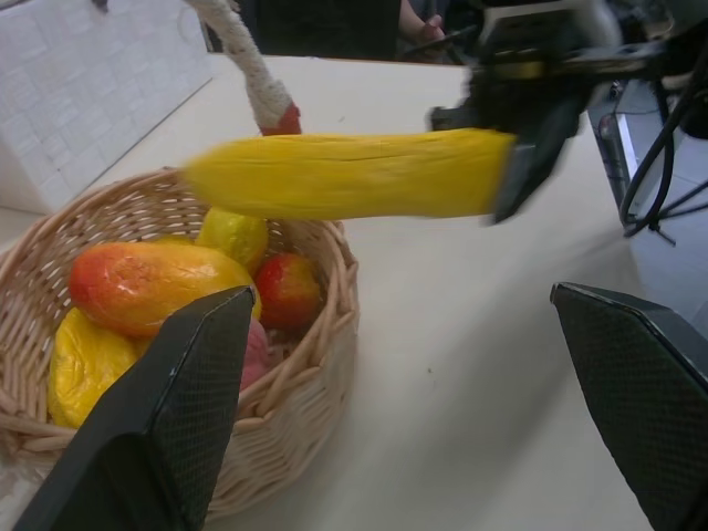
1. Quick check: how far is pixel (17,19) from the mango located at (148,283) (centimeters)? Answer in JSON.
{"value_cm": 30.6}
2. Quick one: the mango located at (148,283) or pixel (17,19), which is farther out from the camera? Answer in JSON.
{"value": "pixel (17,19)"}
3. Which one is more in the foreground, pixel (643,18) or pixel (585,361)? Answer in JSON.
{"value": "pixel (585,361)"}
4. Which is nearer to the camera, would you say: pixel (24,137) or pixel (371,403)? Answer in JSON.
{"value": "pixel (371,403)"}
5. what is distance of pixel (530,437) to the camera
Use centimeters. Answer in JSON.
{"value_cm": 25.3}
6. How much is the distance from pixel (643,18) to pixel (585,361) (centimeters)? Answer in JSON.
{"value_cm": 18.1}
